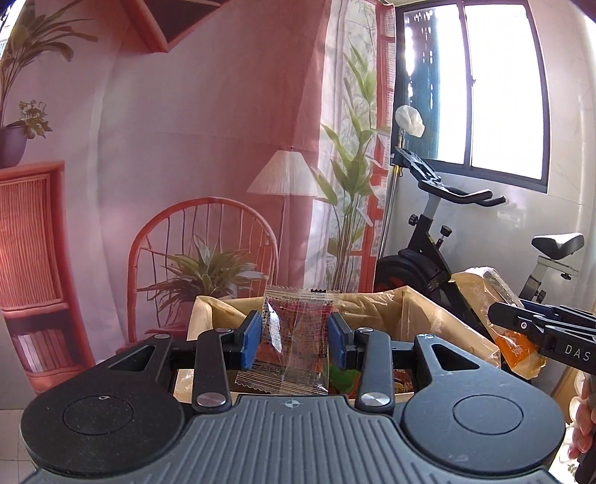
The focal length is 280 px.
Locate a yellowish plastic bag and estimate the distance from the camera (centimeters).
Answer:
[421, 317], 34.2 centimeters

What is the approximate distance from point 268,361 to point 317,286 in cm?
79.3

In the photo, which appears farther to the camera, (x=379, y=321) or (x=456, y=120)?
(x=456, y=120)

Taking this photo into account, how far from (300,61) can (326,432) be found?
2.655ft

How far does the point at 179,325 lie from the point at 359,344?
0.627 m

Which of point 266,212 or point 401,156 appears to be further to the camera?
point 401,156

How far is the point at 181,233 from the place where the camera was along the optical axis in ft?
1.899

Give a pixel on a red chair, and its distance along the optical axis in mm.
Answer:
(214, 201), 607 mm

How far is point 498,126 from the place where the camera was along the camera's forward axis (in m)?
1.093

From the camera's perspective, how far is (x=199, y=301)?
1.026 feet

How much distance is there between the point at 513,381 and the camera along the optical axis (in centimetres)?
5.4

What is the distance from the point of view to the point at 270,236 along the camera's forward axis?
2.416ft

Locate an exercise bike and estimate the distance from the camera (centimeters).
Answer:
(440,238), 111.3 centimeters

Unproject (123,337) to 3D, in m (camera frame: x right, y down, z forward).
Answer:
(-0.397, 0.200, 0.544)

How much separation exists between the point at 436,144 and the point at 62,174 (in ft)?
5.809

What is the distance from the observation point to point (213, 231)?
24.72 inches

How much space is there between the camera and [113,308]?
51.5 centimetres

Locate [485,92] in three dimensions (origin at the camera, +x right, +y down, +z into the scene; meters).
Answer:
(1.090, -0.906, 1.093)

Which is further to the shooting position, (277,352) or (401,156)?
(401,156)

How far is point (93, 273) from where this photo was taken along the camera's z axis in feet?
1.534
